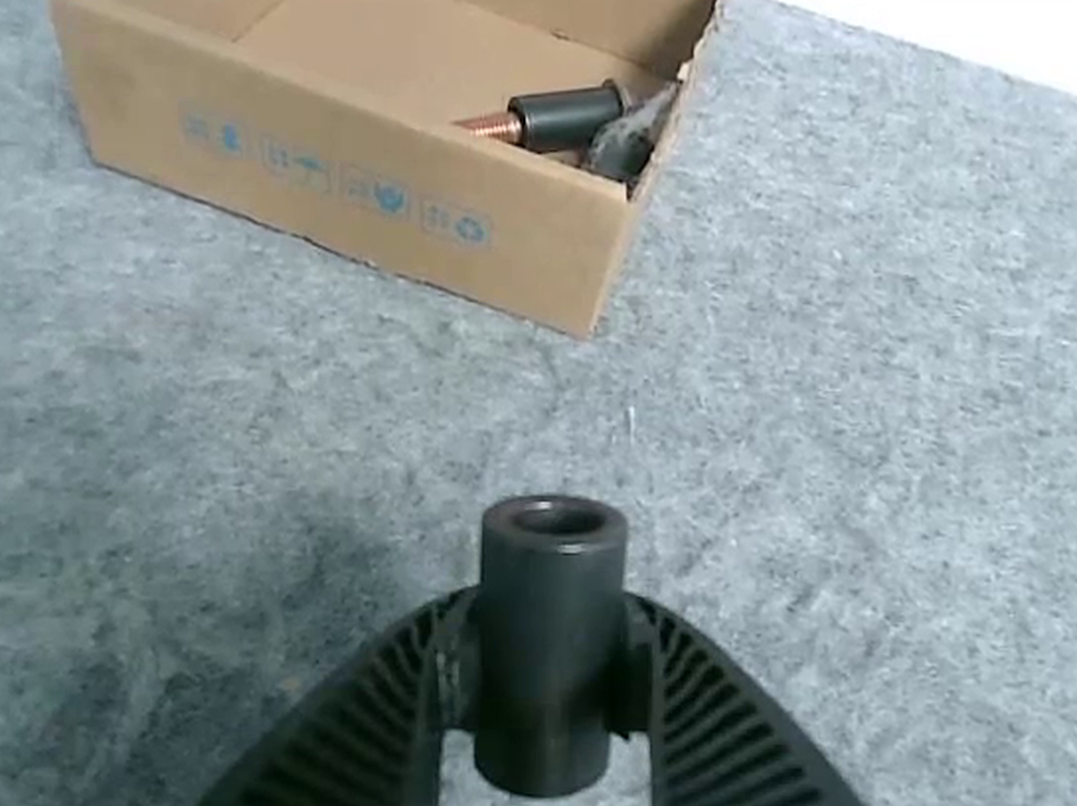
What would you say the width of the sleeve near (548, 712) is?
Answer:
19 millimeters
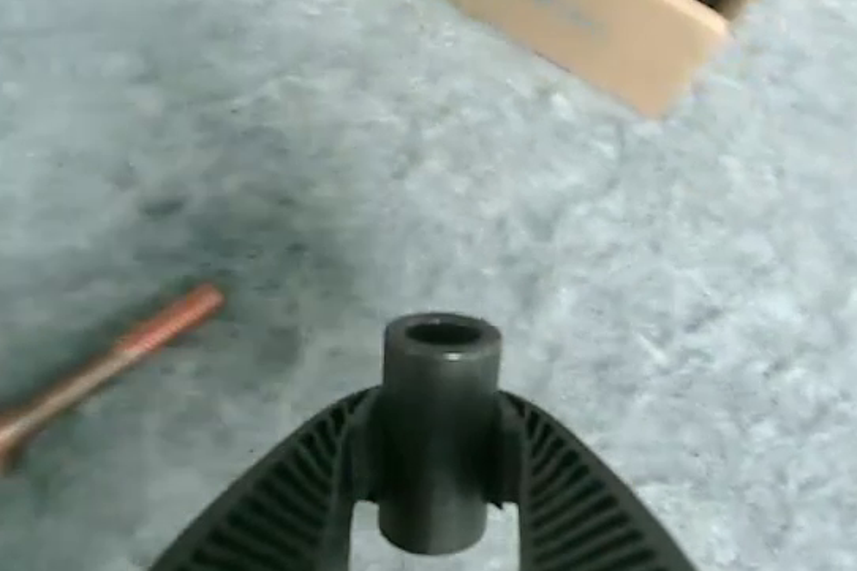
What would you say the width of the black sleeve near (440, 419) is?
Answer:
22 millimeters
